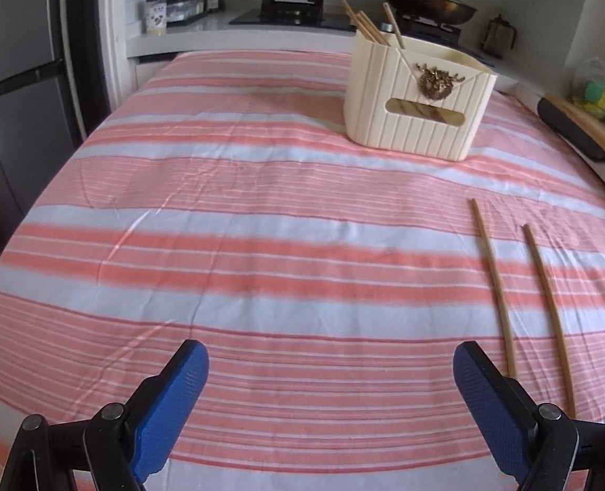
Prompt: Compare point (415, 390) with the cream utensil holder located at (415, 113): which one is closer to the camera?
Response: Point (415, 390) is the nearer one.

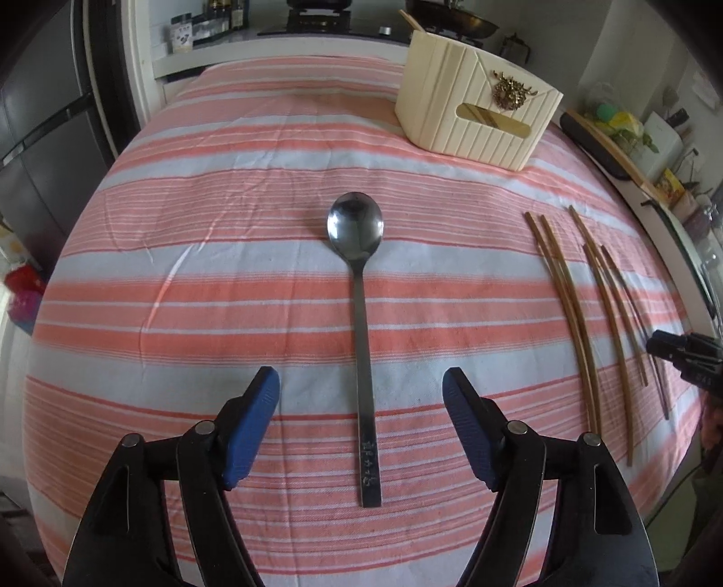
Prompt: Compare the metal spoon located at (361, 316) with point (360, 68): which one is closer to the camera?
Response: The metal spoon located at (361, 316) is the nearer one.

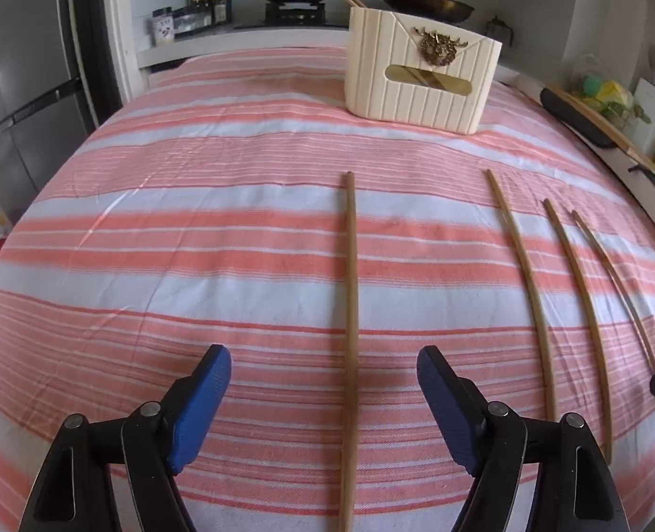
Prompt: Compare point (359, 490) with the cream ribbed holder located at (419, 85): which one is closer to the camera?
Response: Point (359, 490) is the nearer one.

